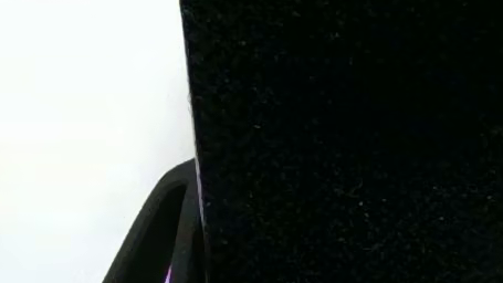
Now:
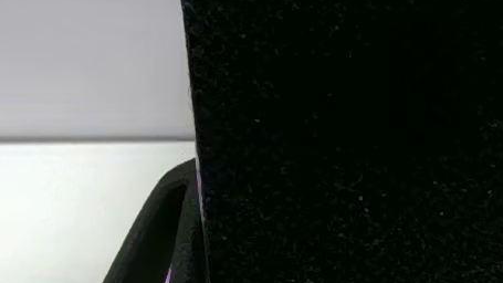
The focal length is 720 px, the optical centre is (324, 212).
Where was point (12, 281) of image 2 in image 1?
[91, 71]
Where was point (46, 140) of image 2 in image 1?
out of view
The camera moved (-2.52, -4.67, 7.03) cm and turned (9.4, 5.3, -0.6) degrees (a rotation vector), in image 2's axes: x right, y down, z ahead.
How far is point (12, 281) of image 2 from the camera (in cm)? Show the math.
Same point in image 1: (91, 71)
Lens distortion: small
With the camera's turn undone = (91, 71) rotated by (-9.4, -5.3, 0.6) degrees = (21, 185)
Parallax in y = 185 - 281 = -96 px
Pixels from centre = 185 - 212 = -27 px
Depth = (focal length × move down - pixels from centre × move ahead) / parallax = (720 × (-4.67) - (-27) × 7.03) / (-96) = (-3362.4 - (-189.81)) / (-96) = -3172.59 / (-96) = 33.0 cm
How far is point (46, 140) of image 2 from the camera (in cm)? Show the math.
Same point in image 1: out of view, so can't triangulate
Estimated depth ≈ 35.8 cm
